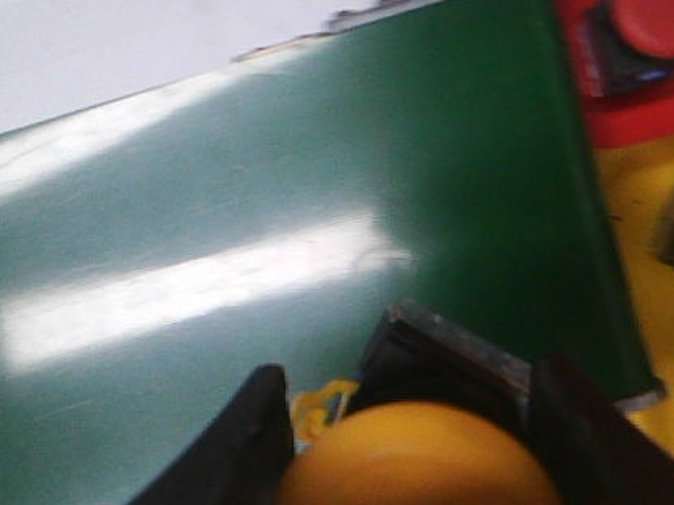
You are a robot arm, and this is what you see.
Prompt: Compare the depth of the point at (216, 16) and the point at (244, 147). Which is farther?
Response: The point at (216, 16)

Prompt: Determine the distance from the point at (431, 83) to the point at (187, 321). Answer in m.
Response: Approx. 0.116 m

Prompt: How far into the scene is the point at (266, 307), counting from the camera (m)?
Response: Approx. 0.273 m

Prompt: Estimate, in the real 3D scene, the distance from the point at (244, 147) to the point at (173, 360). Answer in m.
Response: Approx. 0.076 m

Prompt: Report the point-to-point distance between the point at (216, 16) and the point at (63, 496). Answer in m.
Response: Approx. 0.197 m

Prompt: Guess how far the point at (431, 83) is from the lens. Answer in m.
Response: Approx. 0.263 m

